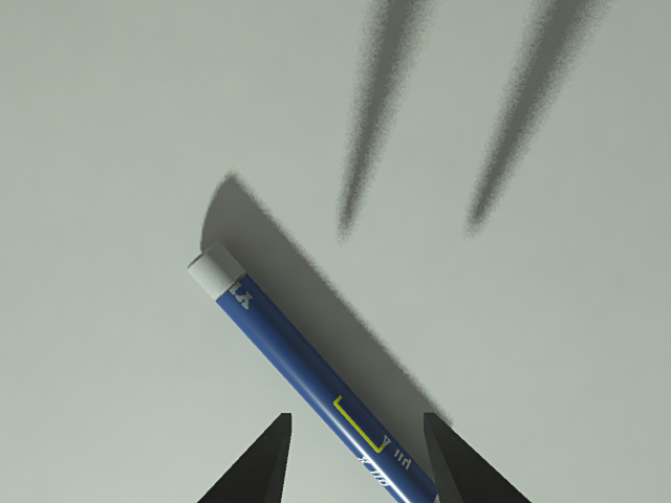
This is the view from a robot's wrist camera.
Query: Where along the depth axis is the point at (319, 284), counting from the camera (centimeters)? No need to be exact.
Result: approximately 18 cm
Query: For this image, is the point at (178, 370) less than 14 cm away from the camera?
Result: no
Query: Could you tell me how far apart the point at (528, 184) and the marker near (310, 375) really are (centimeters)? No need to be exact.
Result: approximately 10 cm
